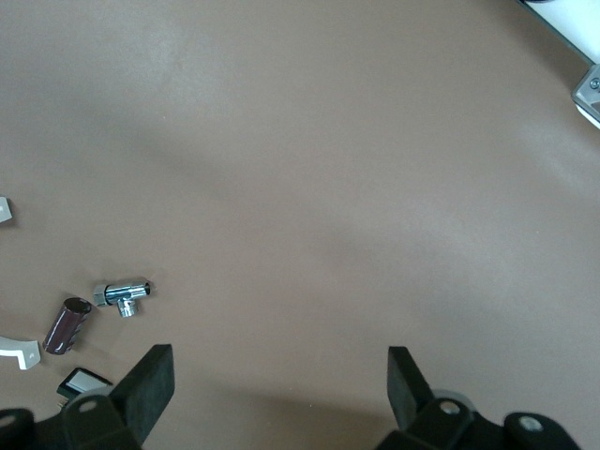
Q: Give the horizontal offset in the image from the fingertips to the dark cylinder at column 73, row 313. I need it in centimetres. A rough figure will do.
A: left by 25 centimetres
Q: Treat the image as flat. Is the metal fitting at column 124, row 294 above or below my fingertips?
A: above
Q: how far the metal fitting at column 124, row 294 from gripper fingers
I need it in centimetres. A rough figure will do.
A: 31 centimetres
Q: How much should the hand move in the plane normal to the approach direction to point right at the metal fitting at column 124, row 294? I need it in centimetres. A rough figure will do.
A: left by 19 centimetres, down by 3 centimetres
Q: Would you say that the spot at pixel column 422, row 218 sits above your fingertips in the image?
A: yes
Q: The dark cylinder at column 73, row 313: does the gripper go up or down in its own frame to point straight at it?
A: down
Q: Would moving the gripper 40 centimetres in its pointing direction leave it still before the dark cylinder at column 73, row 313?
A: no
